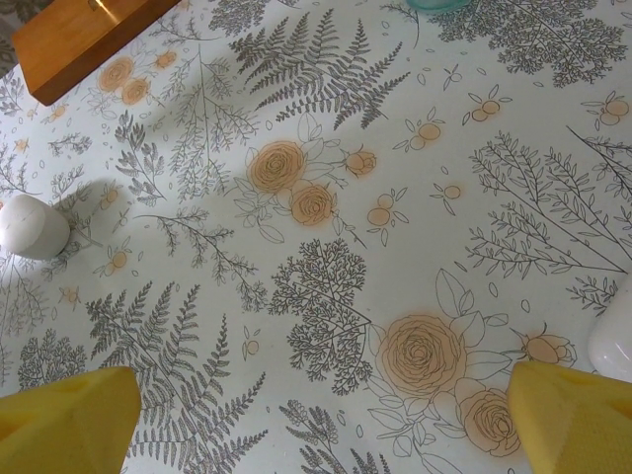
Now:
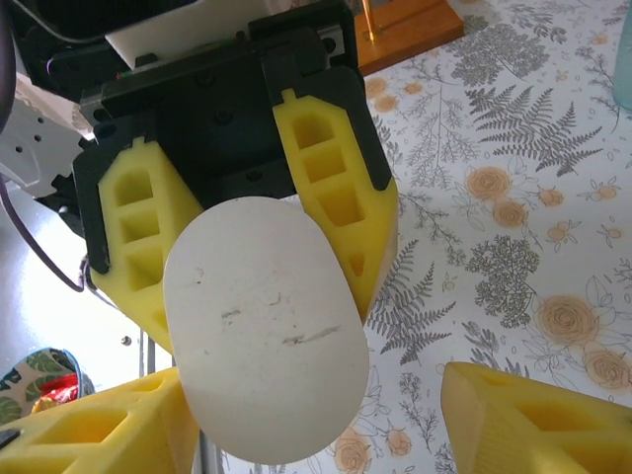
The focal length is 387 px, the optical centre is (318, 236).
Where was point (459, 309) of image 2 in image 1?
[272, 383]
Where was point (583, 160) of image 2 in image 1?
[389, 95]
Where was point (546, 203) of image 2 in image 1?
[357, 173]
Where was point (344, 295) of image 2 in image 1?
out of view
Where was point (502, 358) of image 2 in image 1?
[345, 452]
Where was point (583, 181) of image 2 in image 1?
[396, 125]
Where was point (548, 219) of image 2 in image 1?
[364, 197]
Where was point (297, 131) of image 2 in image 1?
out of view
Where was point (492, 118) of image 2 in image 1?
[267, 70]
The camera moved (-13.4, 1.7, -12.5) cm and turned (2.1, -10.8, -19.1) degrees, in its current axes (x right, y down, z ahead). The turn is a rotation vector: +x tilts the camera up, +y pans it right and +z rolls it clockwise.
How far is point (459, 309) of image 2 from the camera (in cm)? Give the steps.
Match in image 1: (272, 383)
Lens distortion: small
Corrected for the turn = (272, 383) rotated by (-2.1, 10.8, 19.1) degrees = (296, 385)
Parallax in x = 296 - 459 = -163 px
Pixels from centre = 296 - 318 = -22 px
Depth = (focal length · move right - pixels from centre · move ahead) / parallax = (387 · (-13.4) - (-22) · (-12.5)) / (-163) = (-5185.8 - 275) / (-163) = -5460.8 / (-163) = 33.5 cm
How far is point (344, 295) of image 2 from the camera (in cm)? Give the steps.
Match in image 1: out of view, so can't triangulate
Depth by eye ≈ 8.2 cm
